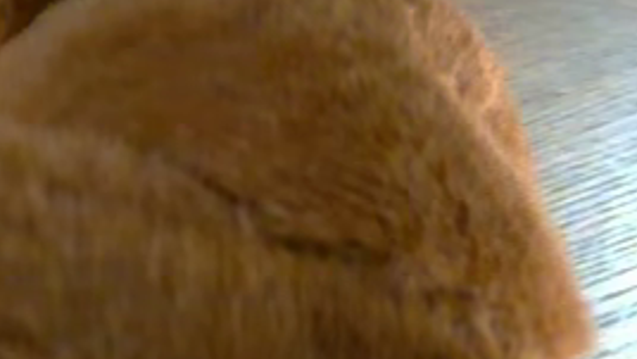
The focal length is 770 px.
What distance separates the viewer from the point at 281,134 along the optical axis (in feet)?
0.23

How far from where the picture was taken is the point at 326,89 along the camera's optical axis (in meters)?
0.07

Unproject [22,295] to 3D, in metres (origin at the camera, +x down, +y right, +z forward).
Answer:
(0.009, -0.023, 0.058)

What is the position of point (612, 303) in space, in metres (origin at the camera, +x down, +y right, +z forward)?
(0.036, 0.086, 0.241)

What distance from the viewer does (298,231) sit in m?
0.07

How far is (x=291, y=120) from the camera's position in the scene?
70 millimetres

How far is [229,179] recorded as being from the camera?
0.217 feet

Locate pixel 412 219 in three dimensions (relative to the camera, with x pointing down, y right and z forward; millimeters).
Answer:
(3, 8, 70)

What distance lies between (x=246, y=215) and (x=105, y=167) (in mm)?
12

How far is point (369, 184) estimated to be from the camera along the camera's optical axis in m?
0.07

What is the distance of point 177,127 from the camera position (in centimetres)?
6.8

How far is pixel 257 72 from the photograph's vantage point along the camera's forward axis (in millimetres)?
72

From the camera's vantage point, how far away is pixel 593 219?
9.08 inches
